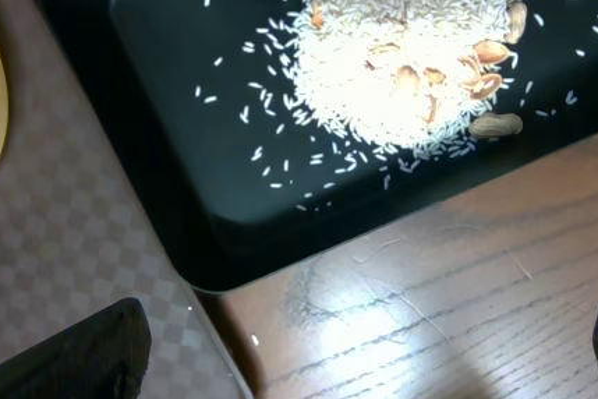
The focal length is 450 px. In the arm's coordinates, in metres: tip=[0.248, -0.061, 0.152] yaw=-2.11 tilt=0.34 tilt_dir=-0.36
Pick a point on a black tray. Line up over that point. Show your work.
Black tray: pixel (234, 230)
Going straight down, the gripper lands at: (381, 211)
Offset right in the image ≈ -0.087 m
Offset up in the image ≈ -0.017 m
Image right, in the arm's axes = (cos(yaw), sin(yaw)) = (cos(-2.11), sin(-2.11)) = (-0.513, -0.858)
Image up, in the arm's axes = (-sin(yaw), cos(yaw)) = (0.858, -0.513)
Move = offset right × image right + offset up × image up = -0.087 × (-0.513, -0.858) + (-0.017) × (0.858, -0.513) = (0.030, 0.083) m
New position = tip + move = (0.248, -0.061) + (0.030, 0.083) = (0.278, 0.022) m
Distance to move = √(0.030² + 0.083²) = 0.088 m
Lined up before moving (within 0.02 m)? 0.088 ≥ 0.02, so no
